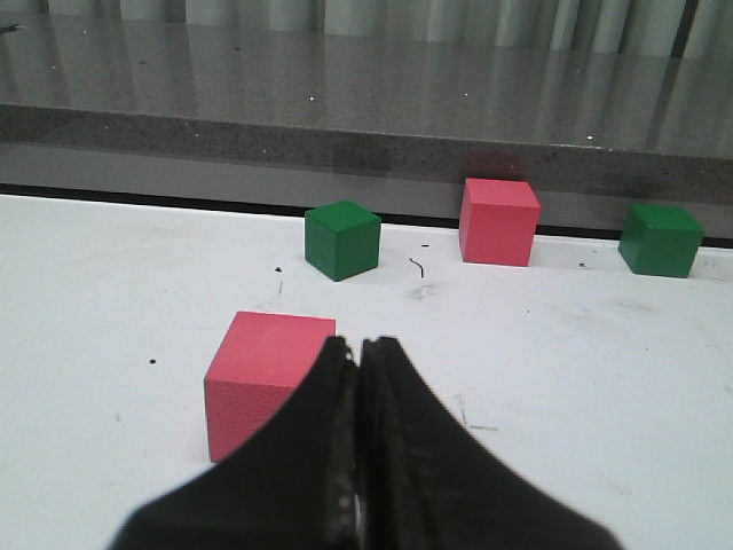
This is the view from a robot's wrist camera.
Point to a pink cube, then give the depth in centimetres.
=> <257, 374>, 28 cm
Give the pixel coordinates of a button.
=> Not found
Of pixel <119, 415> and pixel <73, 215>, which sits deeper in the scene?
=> Pixel <73, 215>
